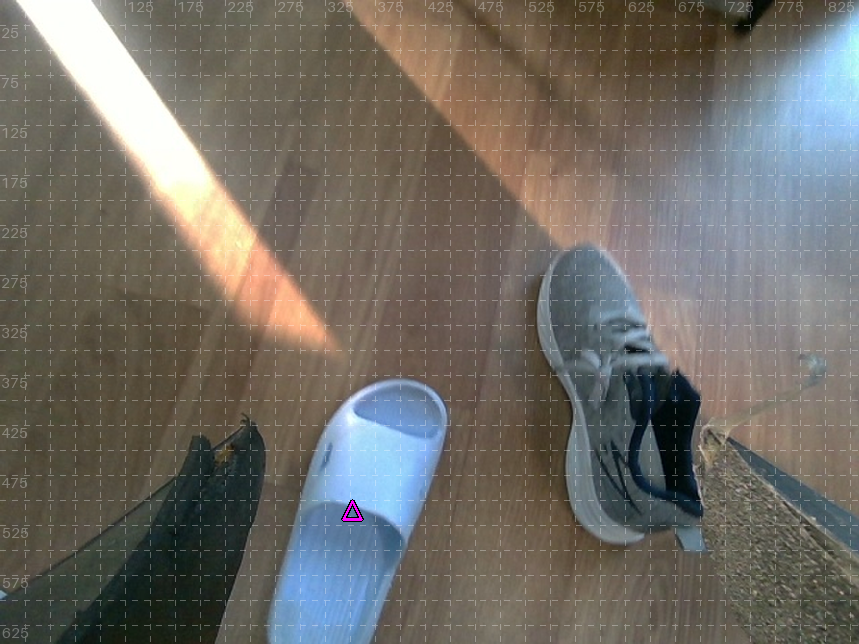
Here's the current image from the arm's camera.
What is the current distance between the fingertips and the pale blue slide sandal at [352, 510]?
About 37.5 cm.
